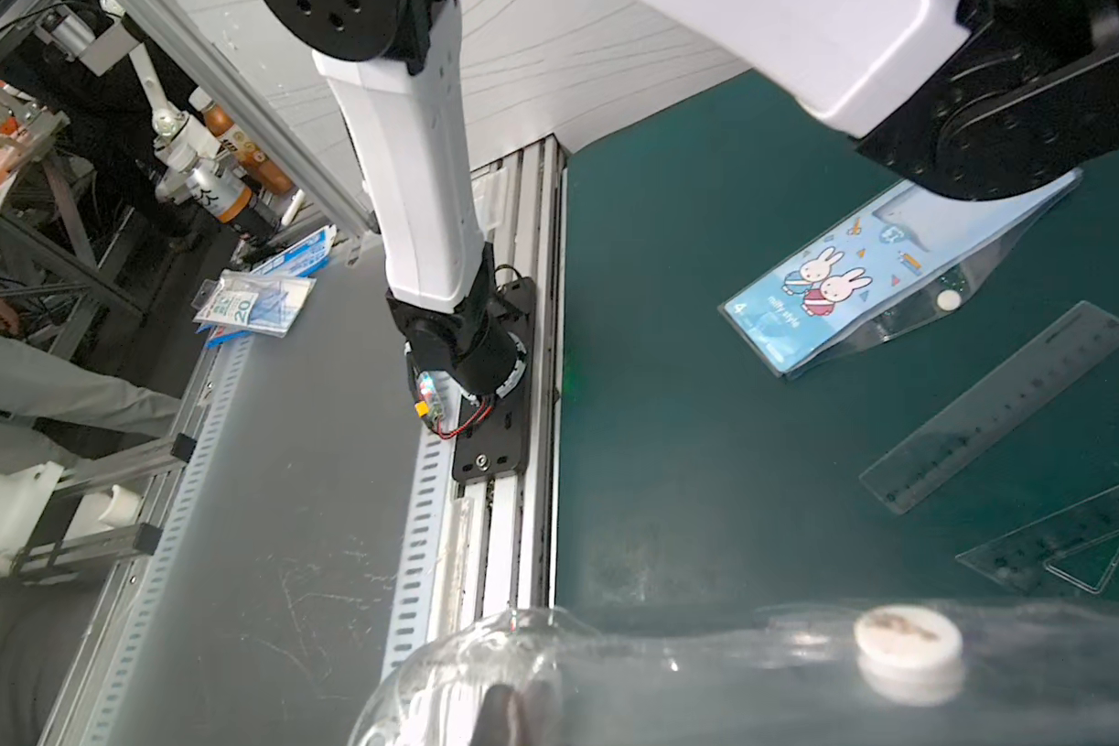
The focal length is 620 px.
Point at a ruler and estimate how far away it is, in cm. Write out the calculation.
Position in the image: (1087, 333)
Edges: (877, 498), (1111, 315)
Size in pixels = √((1111 − 877)² + (498 − 315)²) = 297 px
Physical size ≈ 16.4 cm
Distance = focal length × physical size / size in pixels = 620 × 16.4 / 297 = 34.2 cm
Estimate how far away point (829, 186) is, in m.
0.51
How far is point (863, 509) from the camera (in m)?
0.37
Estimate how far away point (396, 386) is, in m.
0.65
